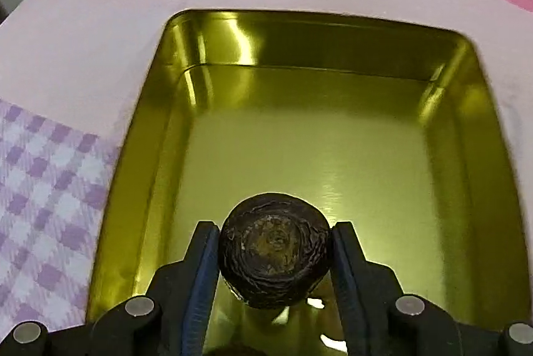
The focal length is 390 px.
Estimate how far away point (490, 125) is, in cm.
17.6
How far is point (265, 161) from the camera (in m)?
0.210
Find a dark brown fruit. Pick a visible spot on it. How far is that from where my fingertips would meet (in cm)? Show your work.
Where the fingertips would meet: pixel (274, 235), depth ~ 13.1 cm
Dark brown fruit: pixel (272, 244), depth ~ 11.0 cm
Forward = object depth - fingertip depth = 11.0 - 13.1 = -2.1 cm
Right of the fingertips ~ -0.1 cm
Down from the fingertips ~ -0.3 cm
Distance = sqrt(forward**2 + right**2 + down**2) = sqrt((-2.1)**2 + (-0.1)**2 + (-0.3)**2) = 2.1 cm
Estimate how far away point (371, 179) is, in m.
0.206
